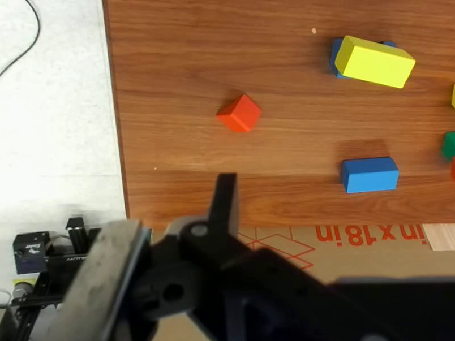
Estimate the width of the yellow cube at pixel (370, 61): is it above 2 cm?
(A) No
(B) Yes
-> B
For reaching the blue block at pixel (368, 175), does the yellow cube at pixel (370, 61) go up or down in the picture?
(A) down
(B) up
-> A
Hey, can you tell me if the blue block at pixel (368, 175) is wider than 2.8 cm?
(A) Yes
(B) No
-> A
